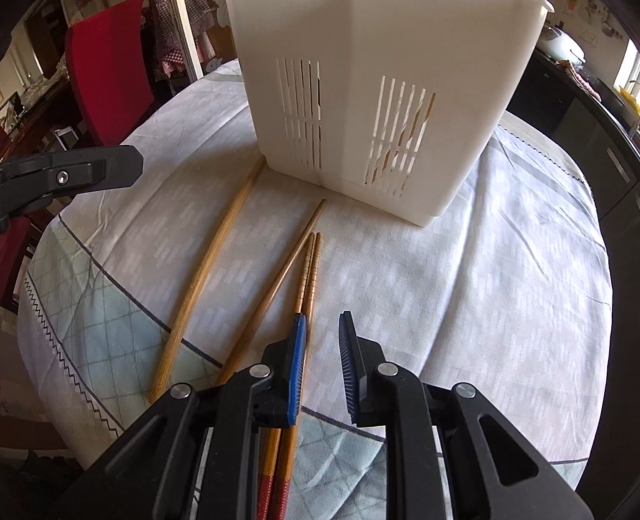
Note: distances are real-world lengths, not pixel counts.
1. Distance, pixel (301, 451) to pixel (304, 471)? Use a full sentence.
Going straight from pixel (301, 451) to pixel (304, 471) covers 0.013 m.
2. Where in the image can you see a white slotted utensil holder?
(382, 90)
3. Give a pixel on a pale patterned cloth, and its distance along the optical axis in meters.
(486, 298), 0.140 m
